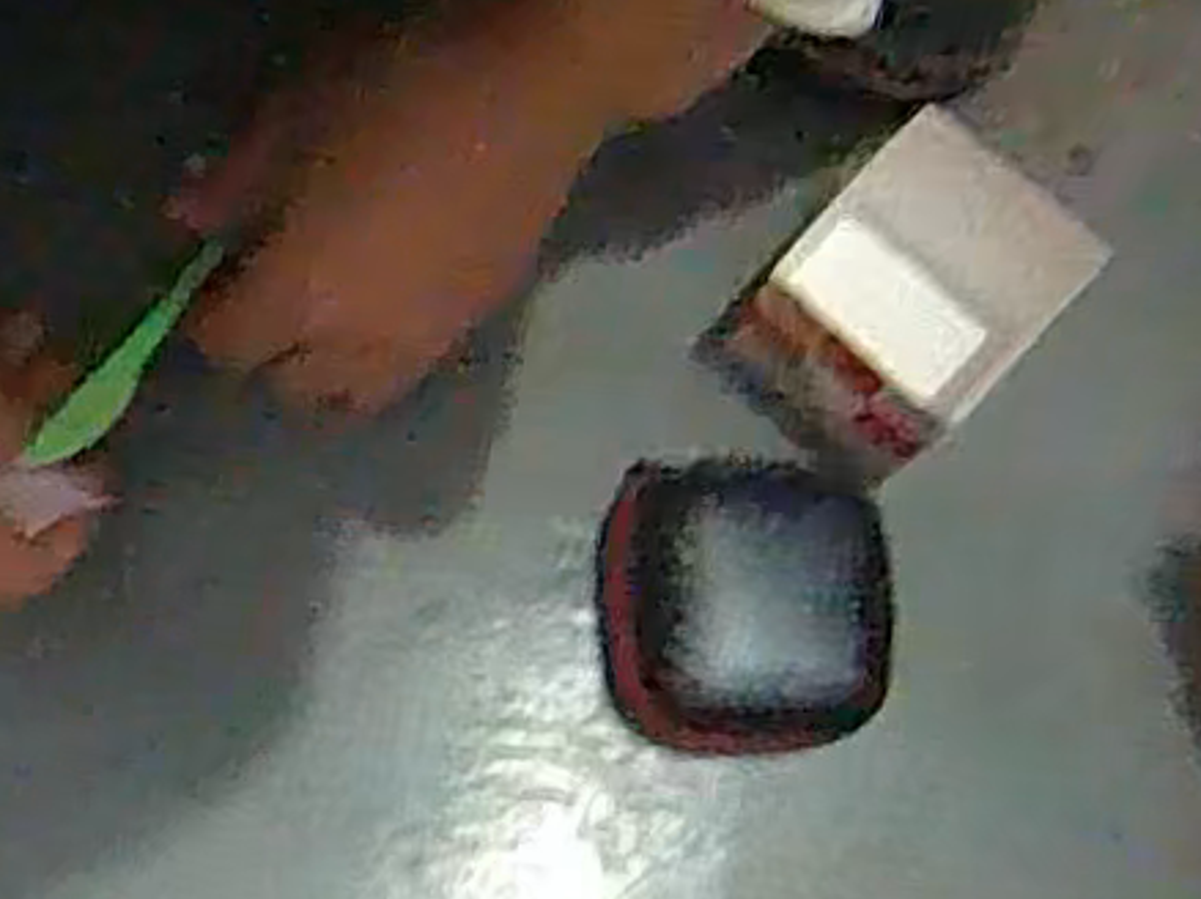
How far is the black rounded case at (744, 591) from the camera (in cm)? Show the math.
Edges: (733, 456), (733, 761)
Actual size ≈ 8.3 cm
Apparent size = 761 - 456 = 305 px
Focal length ≈ 1610 px
Depth = focal length * actual size / apparent size = 1610 * 8.3 / 305 = 43.8 cm
